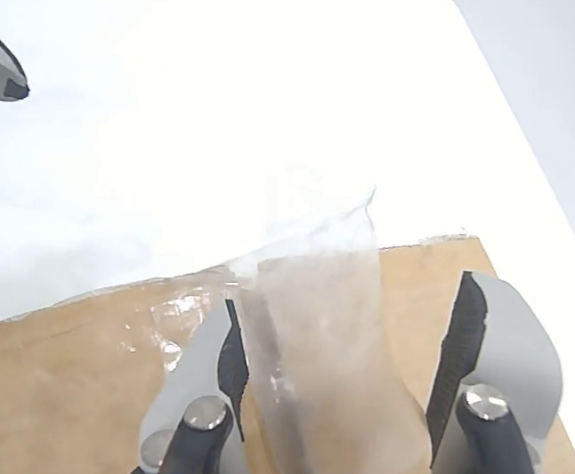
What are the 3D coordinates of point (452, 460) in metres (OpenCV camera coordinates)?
(0.031, 0.042, 0.073)

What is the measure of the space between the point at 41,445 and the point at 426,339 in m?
0.148

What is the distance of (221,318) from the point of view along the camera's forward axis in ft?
0.379

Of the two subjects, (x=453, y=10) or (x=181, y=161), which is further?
(x=453, y=10)

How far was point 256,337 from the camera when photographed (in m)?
0.146

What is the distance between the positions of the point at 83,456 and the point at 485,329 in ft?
0.441

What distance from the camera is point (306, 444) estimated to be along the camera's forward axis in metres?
0.141

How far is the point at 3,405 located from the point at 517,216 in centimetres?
44.8

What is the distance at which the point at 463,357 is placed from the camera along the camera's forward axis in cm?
9.0

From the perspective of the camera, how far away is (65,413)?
147 millimetres

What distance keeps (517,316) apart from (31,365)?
15.7 centimetres

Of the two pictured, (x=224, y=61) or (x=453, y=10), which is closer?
(x=224, y=61)

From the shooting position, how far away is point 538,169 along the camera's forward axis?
0.469m

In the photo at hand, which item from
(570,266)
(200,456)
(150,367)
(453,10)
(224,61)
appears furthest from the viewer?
(453,10)

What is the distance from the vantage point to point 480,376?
0.265ft

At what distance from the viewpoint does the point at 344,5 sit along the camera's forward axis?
1.823 ft

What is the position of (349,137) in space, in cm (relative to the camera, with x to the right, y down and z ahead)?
(6.0, -10.0, 45.4)

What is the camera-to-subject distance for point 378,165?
44.1 centimetres

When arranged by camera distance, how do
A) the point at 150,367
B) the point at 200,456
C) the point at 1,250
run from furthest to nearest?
the point at 1,250, the point at 150,367, the point at 200,456

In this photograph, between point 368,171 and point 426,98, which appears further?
point 426,98

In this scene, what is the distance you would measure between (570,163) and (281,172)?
133.8 centimetres

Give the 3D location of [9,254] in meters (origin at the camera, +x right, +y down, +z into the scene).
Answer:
(-0.212, 0.015, 0.352)
